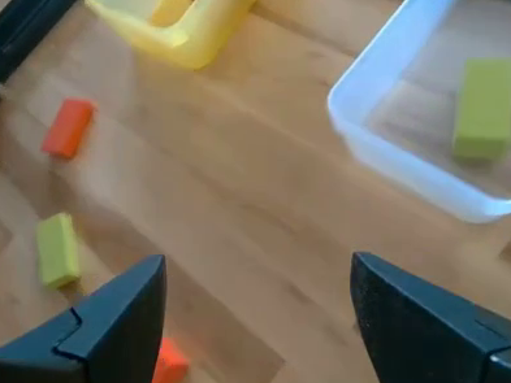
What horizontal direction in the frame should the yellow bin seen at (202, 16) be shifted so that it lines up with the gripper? right
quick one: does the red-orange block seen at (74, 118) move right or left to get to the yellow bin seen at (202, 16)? right
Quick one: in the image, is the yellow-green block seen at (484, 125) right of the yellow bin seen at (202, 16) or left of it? right
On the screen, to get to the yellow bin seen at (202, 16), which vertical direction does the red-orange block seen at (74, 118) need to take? up
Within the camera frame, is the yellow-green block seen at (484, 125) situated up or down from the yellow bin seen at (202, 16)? down
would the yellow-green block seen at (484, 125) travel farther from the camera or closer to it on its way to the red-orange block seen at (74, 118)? farther
